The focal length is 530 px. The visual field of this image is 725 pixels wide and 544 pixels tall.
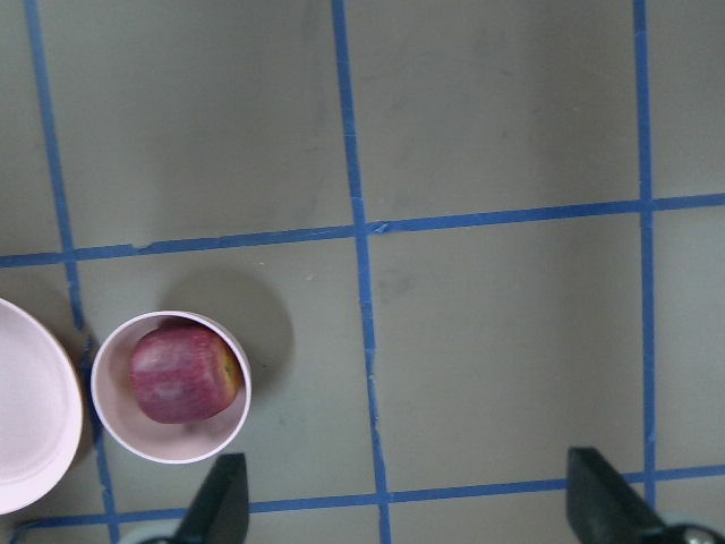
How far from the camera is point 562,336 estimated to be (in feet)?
1.450

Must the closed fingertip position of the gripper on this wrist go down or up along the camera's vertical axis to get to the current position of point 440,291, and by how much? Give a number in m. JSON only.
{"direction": "up", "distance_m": 0.043}

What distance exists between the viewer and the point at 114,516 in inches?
18.47

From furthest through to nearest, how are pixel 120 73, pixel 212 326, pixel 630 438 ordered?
pixel 630 438 > pixel 120 73 > pixel 212 326

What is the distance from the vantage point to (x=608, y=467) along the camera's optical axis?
0.133m

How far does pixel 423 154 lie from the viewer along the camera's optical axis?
0.423 m

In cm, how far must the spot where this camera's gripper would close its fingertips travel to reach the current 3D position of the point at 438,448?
31.5

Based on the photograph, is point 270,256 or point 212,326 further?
point 270,256

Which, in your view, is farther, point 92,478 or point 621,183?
point 92,478

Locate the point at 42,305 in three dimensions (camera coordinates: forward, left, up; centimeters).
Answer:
(44.2, 27.1, -2.7)

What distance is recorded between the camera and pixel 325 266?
0.436m

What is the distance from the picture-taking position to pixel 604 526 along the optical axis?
0.124m

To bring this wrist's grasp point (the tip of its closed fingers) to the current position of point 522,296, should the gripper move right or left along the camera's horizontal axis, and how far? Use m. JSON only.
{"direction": "right", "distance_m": 0.120}

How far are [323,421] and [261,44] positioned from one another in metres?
0.313

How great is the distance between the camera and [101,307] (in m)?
0.443

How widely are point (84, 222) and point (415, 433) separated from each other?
1.080 feet

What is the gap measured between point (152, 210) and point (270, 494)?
0.266 metres

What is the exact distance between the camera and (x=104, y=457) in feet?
1.514

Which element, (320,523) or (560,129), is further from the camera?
(320,523)

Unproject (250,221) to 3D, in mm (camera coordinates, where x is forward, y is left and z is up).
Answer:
(432, 93, 43)

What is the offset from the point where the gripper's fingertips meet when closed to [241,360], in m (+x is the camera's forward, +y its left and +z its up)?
(0.233, 0.103, -0.007)

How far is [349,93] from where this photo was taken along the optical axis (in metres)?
0.417

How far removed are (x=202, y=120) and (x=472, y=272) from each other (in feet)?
0.825

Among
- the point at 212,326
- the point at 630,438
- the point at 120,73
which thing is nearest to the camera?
the point at 212,326

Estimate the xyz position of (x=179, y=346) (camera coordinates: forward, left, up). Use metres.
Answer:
(0.391, 0.137, -0.054)

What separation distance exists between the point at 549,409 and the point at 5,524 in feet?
1.623

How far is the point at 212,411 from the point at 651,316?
14.41 inches
